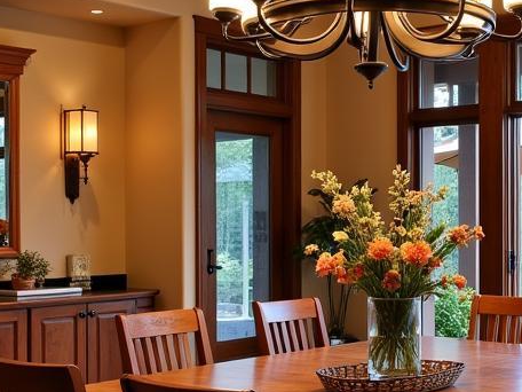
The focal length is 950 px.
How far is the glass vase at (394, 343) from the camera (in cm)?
302.5
